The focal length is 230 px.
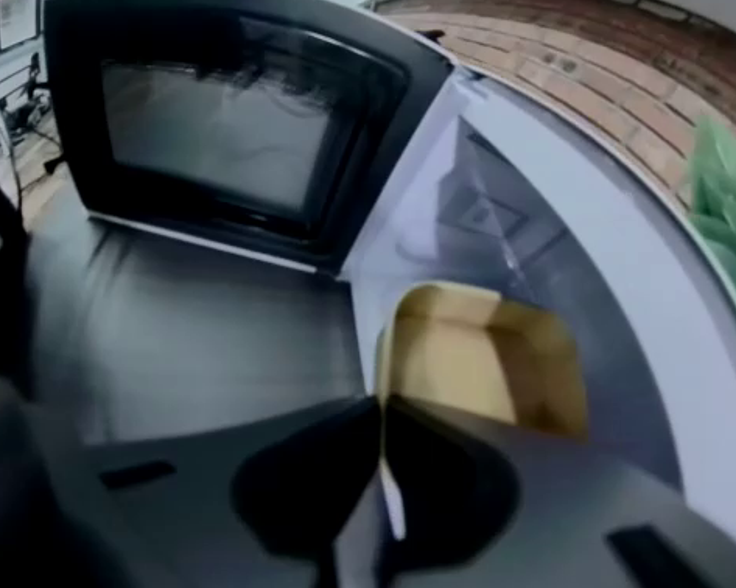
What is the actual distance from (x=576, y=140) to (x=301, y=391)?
0.821 feet

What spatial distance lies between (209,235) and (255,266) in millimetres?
63

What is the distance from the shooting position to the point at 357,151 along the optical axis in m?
0.161

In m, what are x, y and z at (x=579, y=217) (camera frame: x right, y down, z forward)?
(0.075, -0.027, 0.062)

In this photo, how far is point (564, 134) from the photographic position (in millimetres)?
64

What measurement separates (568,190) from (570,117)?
0.030 m

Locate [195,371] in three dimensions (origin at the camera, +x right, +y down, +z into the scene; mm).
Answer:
(-154, 70, 181)

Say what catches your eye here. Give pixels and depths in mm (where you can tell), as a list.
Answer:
- tan food container (484, 353)
- white microwave (565, 266): 258 mm

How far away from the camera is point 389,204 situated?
0.191 m

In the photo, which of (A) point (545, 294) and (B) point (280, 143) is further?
(A) point (545, 294)

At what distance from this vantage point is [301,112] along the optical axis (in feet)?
0.460

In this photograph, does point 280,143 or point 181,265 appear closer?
point 280,143

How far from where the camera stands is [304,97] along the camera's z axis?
0.425 feet

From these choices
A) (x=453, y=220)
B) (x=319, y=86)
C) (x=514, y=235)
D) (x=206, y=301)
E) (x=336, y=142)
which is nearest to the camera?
(x=319, y=86)

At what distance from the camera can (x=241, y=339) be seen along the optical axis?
209mm

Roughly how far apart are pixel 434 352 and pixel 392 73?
0.187 meters

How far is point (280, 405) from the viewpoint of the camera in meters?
0.192

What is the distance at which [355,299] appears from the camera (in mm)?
262
